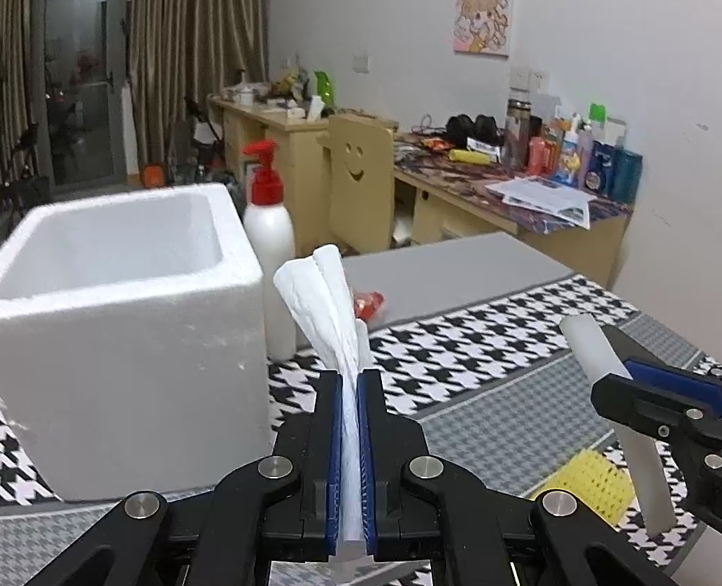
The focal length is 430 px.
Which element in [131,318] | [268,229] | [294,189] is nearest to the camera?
[131,318]

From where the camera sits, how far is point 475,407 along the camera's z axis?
361 millimetres

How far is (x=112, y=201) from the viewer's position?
11.78 inches

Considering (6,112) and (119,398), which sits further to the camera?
(6,112)

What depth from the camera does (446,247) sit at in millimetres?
654

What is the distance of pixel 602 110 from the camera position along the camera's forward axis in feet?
3.459

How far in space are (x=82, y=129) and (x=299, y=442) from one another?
397.6cm

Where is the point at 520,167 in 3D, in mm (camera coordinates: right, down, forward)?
(490, -377, 1211)

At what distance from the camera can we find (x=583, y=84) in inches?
43.01

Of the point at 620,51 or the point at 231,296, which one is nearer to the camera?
the point at 231,296

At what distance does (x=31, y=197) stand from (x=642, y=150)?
3.474 m

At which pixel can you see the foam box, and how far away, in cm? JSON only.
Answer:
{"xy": [121, 344], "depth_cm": 19.0}

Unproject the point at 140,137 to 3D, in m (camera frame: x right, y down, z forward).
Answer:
(-1.845, -1.287, 3.096)

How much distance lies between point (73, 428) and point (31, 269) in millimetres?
116

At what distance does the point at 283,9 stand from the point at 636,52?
9.295 ft

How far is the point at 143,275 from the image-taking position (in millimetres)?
329

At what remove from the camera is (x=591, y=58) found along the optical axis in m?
1.035

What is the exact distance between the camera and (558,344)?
1.467 ft
